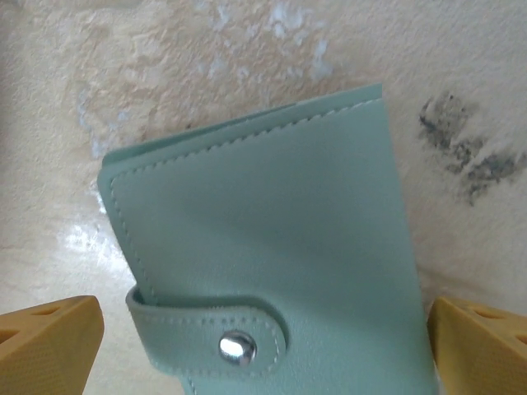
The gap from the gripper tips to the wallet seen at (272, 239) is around 3.1 cm.
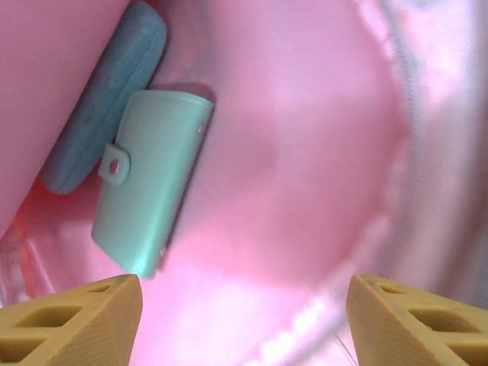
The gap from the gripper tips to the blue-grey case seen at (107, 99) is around 14.1 cm.
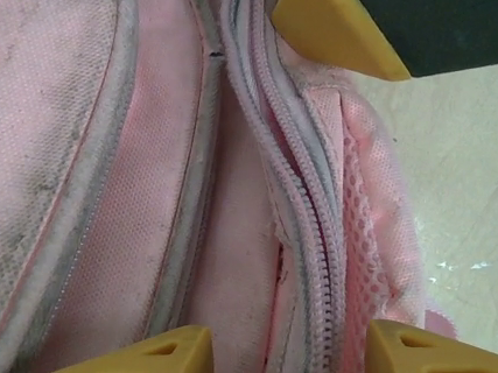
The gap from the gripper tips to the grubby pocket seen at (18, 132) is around 6.8 cm.
